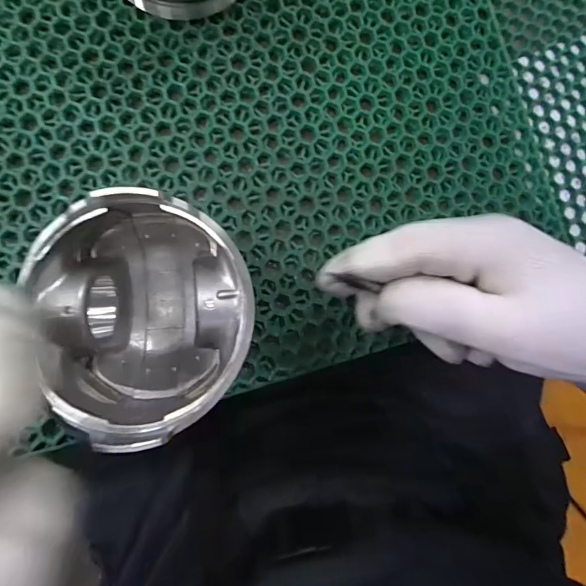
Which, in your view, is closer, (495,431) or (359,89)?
(359,89)

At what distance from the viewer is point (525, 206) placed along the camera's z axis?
254 mm

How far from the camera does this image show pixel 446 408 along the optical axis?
1.283 ft

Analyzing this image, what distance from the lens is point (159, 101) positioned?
22.0 centimetres

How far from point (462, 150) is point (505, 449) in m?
0.272

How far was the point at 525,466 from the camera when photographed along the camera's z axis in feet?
1.238

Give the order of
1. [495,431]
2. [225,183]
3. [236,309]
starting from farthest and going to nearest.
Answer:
1. [495,431]
2. [225,183]
3. [236,309]

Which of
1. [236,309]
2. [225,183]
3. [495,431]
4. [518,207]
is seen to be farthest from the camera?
[495,431]

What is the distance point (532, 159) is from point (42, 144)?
0.984 ft

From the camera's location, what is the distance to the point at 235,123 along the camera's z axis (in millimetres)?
227

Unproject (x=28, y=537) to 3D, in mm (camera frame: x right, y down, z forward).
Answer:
(-70, 63, 115)

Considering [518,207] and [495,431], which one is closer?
[518,207]

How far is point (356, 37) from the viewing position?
0.232 metres

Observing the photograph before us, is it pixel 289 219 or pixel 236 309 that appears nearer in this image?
pixel 236 309

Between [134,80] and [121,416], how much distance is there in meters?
0.182

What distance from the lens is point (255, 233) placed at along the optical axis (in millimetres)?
233

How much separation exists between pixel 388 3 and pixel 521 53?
9.6 cm

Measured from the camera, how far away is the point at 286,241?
0.236 meters

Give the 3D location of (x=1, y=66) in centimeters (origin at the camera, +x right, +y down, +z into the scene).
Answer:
(-16.7, -13.0, 20.7)

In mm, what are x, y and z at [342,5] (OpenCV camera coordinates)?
(31, -183, 230)

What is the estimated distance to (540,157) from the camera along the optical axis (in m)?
0.255

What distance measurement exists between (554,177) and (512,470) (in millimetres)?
249

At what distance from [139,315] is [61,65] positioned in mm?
152
